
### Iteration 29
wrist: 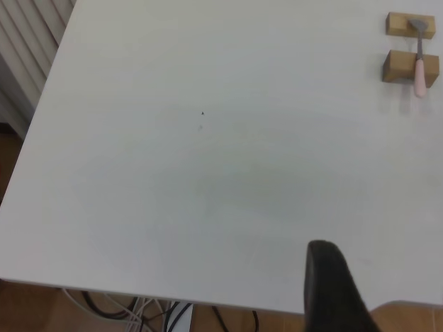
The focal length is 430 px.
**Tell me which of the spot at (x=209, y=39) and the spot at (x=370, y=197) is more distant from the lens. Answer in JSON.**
{"result": "spot at (x=209, y=39)"}

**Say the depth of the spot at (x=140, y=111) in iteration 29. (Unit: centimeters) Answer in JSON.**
{"result_cm": 56.3}


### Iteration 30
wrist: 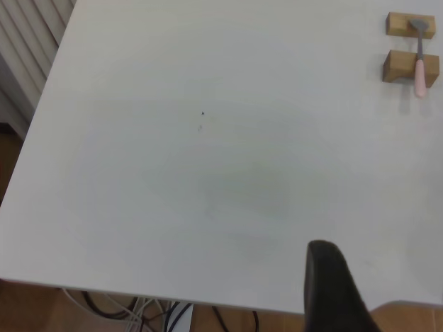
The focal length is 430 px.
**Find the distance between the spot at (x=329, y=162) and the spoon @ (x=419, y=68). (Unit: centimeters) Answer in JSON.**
{"result_cm": 16.1}

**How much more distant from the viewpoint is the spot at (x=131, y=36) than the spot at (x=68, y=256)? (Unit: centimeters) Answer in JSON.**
{"result_cm": 14.0}

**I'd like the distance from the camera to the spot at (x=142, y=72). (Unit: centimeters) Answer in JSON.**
{"result_cm": 59.1}

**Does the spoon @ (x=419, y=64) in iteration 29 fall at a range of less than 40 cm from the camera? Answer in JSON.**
{"result": false}


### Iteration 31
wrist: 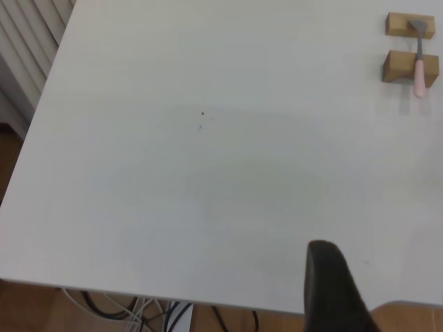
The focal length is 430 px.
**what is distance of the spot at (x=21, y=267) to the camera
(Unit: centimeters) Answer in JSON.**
{"result_cm": 47.8}

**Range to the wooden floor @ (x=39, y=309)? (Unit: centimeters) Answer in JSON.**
{"result_cm": 151.1}

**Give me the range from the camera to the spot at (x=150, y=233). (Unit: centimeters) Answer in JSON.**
{"result_cm": 48.8}

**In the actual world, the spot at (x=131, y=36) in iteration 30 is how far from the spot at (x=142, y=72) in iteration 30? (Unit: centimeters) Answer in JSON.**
{"result_cm": 6.7}


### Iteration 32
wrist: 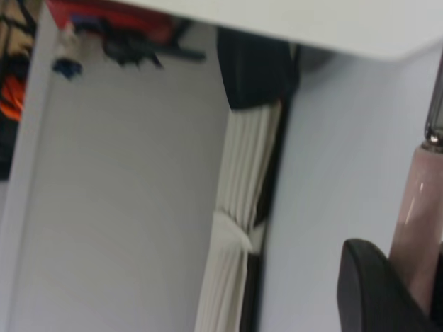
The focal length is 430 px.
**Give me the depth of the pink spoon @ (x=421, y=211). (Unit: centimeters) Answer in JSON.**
{"result_cm": 10.7}


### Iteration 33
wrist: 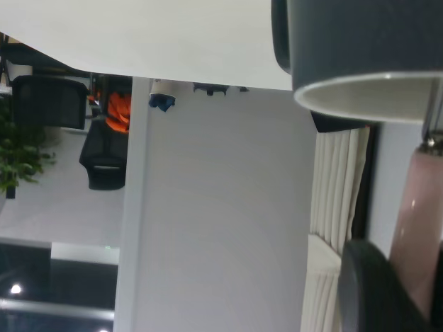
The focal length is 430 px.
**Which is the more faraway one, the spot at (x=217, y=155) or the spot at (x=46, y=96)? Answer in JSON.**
{"result": "spot at (x=46, y=96)"}

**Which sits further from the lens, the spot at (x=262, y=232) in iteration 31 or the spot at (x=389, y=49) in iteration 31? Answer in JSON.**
{"result": "spot at (x=389, y=49) in iteration 31"}

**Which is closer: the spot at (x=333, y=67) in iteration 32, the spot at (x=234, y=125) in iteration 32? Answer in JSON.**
{"result": "spot at (x=333, y=67) in iteration 32"}

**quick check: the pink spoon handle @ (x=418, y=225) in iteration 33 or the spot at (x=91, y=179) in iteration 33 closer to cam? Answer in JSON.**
{"result": "pink spoon handle @ (x=418, y=225) in iteration 33"}

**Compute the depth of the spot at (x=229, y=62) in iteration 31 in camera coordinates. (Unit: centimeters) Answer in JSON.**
{"result_cm": 59.2}

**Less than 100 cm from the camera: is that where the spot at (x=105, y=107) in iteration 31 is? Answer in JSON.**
{"result": true}

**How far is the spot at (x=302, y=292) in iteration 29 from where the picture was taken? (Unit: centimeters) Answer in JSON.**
{"result_cm": 45.1}

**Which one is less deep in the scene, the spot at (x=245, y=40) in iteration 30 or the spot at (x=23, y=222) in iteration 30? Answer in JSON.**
{"result": "spot at (x=23, y=222) in iteration 30"}

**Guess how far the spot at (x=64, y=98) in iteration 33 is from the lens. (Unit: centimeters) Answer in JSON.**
{"result_cm": 298.1}

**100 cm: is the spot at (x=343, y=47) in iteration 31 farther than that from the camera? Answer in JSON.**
{"result": false}

